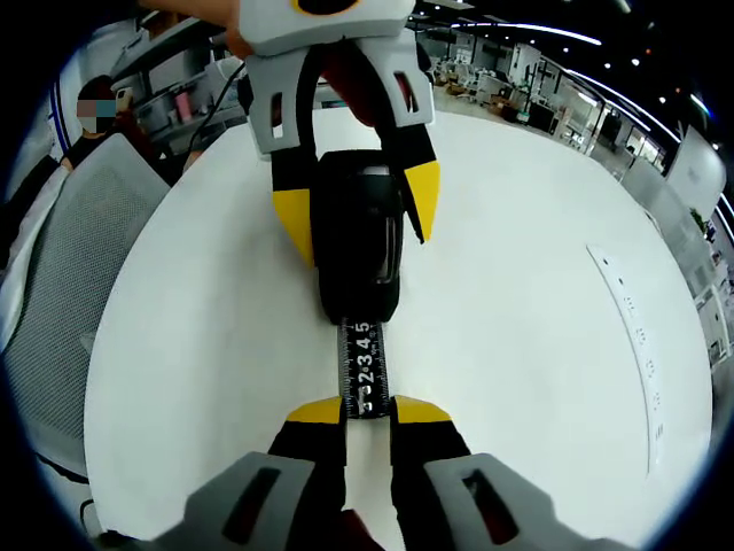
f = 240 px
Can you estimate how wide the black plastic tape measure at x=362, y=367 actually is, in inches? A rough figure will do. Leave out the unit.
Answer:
1
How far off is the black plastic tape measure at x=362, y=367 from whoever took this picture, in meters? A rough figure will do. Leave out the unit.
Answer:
0.12
